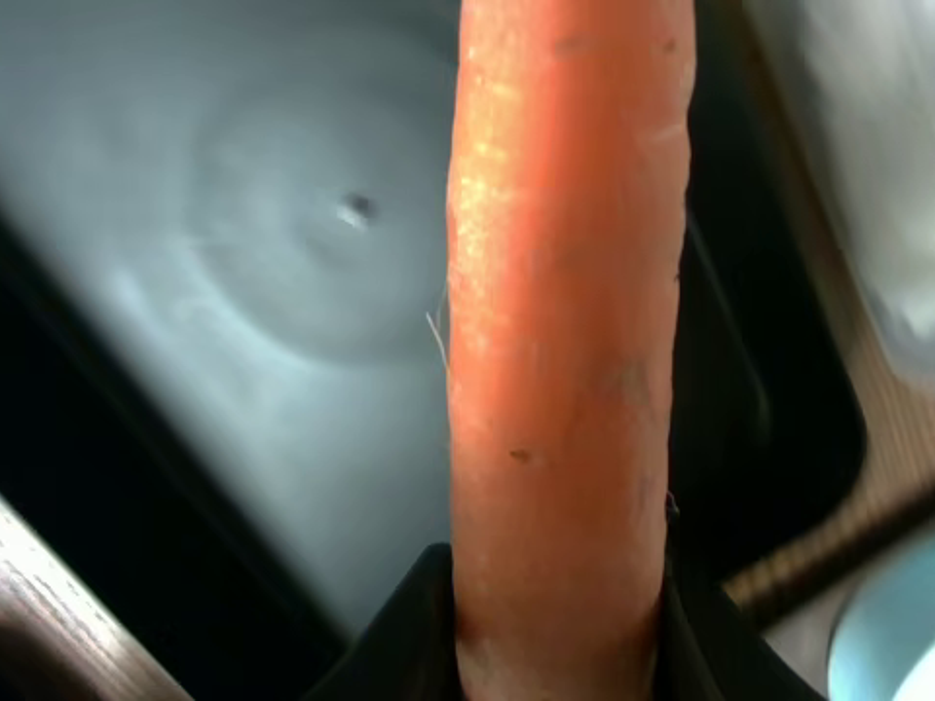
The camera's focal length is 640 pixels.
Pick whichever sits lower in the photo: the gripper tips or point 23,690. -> point 23,690
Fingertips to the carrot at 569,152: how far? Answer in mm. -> ~62 mm
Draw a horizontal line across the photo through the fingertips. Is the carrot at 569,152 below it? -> no
